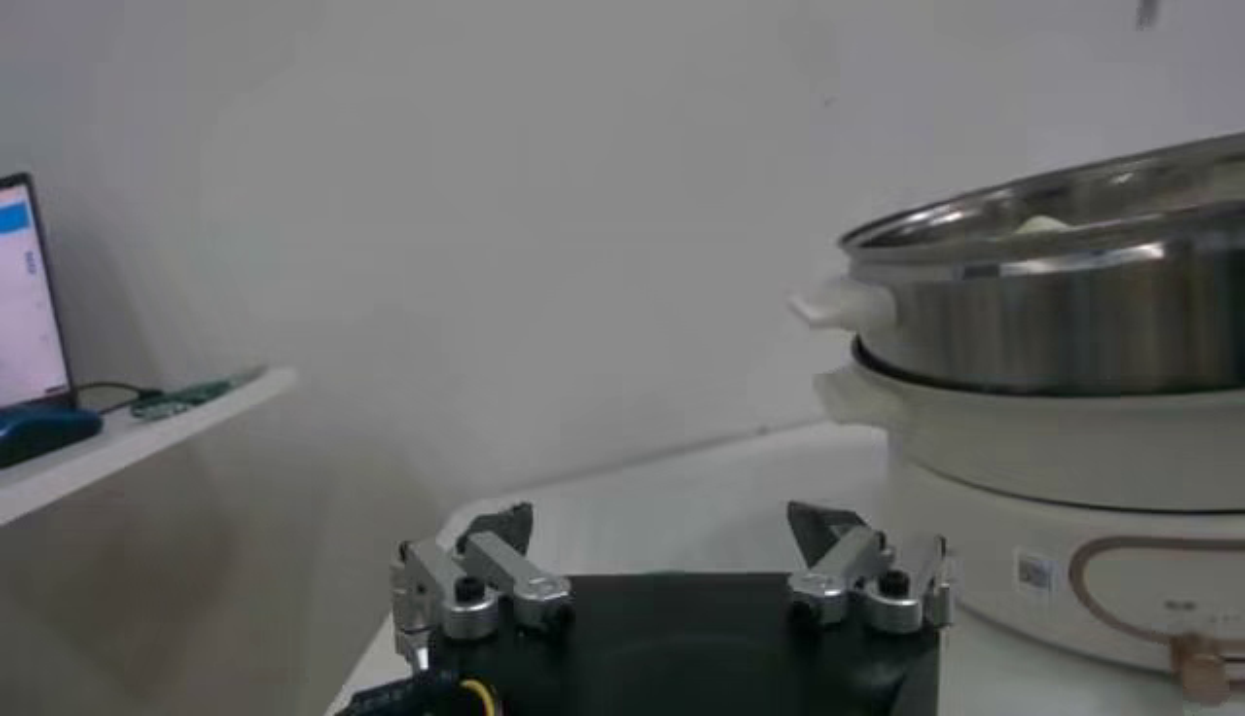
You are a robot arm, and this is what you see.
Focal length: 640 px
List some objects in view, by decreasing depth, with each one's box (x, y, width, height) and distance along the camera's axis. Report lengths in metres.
- laptop: [0, 173, 76, 236]; 0.650 m
- white electric cooker: [792, 134, 453, 570]; 0.278 m
- stainless steel steamer pot: [792, 134, 453, 263]; 0.252 m

